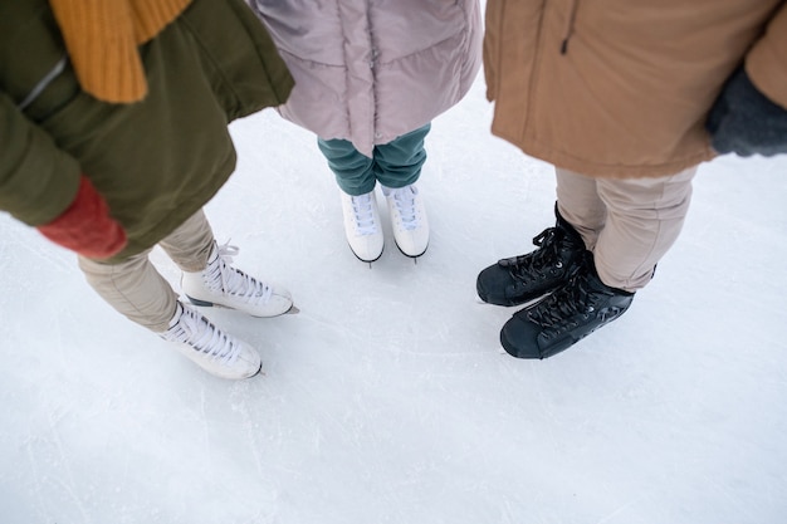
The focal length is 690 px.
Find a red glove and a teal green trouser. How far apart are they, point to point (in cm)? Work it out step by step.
Red glove: pixel (87, 225), depth ≈ 97.4 cm
Teal green trouser: pixel (376, 167), depth ≈ 171.8 cm
Gap across the image ≈ 43.1 cm
Depth gap = 171.8 - 97.4 = 74.4 cm
Straight-line distance = √(gap across the image² + depth gap²) = √(43.1² + 74.4²) = 86.0 cm
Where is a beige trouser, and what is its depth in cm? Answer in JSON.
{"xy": [625, 221], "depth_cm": 130.7}
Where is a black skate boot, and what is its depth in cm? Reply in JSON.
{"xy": [565, 316], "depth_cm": 158.5}
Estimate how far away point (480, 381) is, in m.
1.649
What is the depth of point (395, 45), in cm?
122.7
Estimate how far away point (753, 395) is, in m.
1.611
